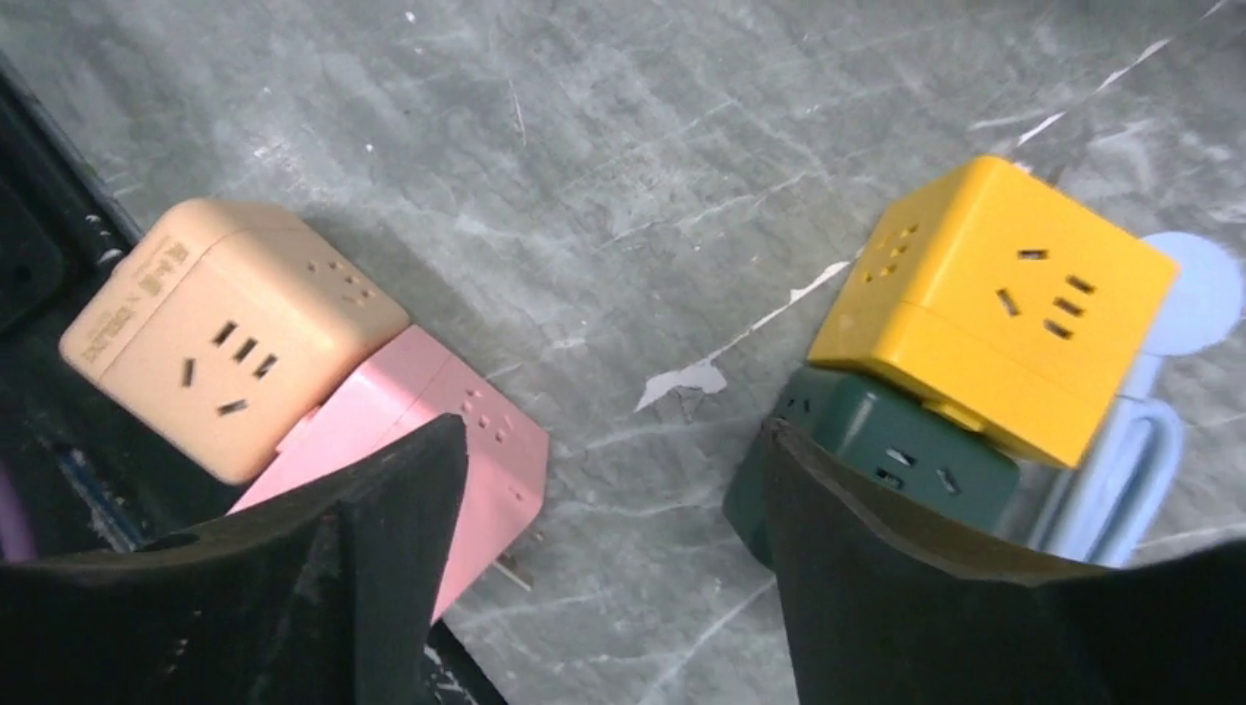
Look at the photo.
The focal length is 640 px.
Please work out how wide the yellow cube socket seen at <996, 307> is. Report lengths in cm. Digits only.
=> 7.5
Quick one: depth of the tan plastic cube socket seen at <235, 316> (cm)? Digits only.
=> 16.0
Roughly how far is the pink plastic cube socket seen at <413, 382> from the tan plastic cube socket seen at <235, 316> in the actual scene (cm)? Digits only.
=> 4.7
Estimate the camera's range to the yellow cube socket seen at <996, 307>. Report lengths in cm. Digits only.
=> 15.4
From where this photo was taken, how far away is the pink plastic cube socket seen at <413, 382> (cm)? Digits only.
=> 16.5
